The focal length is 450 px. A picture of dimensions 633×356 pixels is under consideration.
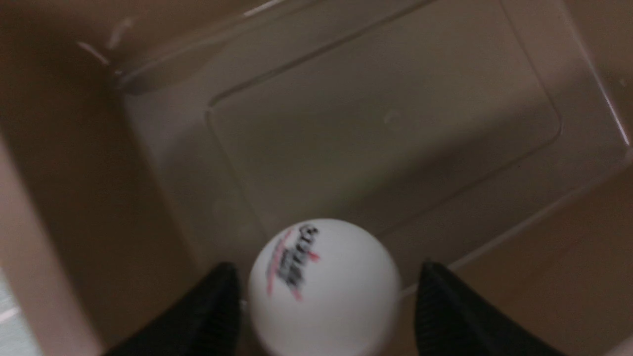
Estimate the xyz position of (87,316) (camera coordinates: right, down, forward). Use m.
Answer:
(-0.059, 0.034, 0.115)

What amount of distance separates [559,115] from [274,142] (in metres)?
0.167

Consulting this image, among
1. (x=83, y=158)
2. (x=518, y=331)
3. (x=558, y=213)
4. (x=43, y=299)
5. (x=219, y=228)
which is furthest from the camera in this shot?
(x=558, y=213)

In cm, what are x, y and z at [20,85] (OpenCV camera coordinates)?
(-9.0, -3.0, 13.5)

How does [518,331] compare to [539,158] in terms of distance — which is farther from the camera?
[539,158]

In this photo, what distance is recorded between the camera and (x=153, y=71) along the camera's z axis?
21.8cm

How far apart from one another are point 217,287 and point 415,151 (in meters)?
0.170

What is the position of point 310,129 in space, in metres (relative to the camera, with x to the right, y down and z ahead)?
(-0.004, -0.029, 0.237)

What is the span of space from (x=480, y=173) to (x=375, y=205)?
0.210 feet

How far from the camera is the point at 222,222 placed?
0.223 meters

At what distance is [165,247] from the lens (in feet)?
0.615

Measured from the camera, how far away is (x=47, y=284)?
113 mm

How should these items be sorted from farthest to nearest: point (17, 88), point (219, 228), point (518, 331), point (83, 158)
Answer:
point (219, 228), point (83, 158), point (17, 88), point (518, 331)

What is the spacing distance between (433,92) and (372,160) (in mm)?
54

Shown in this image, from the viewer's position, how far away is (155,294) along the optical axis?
0.157m

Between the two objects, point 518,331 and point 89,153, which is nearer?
point 518,331

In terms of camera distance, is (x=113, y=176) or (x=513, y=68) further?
(x=513, y=68)

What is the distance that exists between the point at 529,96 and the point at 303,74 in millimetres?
132

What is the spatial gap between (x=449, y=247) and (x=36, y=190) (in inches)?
7.62

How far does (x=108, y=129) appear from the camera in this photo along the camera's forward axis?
0.186m

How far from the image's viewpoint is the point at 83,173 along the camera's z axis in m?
0.149

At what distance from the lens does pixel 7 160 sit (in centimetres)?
11.4

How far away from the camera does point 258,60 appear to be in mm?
237
